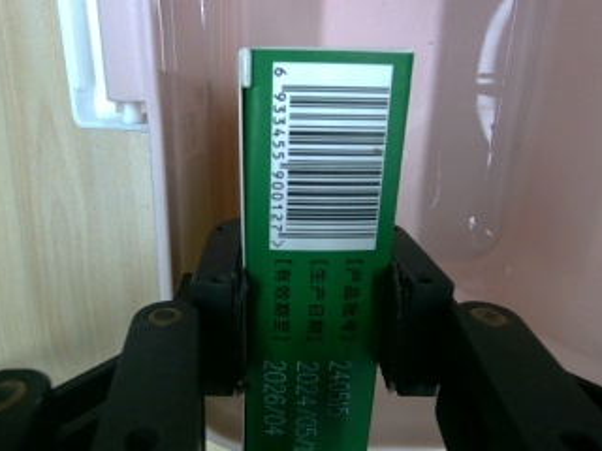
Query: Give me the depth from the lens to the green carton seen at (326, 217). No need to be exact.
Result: Around 77 mm
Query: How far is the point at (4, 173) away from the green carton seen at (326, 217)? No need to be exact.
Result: Around 214 mm
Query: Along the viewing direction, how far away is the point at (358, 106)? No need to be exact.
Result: Around 72 mm
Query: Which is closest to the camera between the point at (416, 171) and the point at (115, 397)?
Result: The point at (115, 397)
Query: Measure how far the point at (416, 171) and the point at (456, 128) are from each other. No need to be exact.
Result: Around 28 mm
